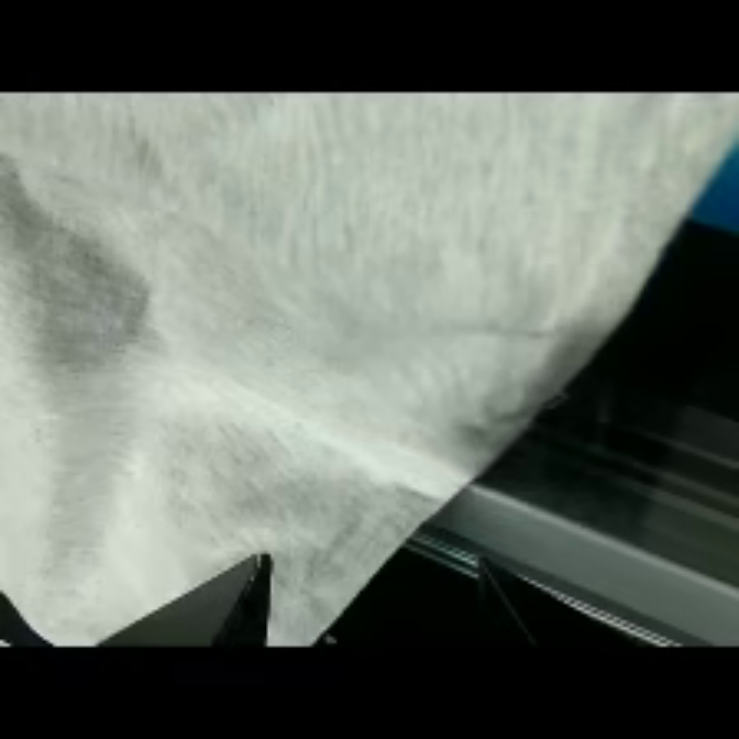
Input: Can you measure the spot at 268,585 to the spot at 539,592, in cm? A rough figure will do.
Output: The distance is about 7 centimetres.
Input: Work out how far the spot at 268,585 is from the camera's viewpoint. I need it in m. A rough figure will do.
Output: Around 0.19 metres.
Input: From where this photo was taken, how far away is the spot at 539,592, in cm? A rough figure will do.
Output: Around 17 centimetres.
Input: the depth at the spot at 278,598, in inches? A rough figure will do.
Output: That's 11 inches.
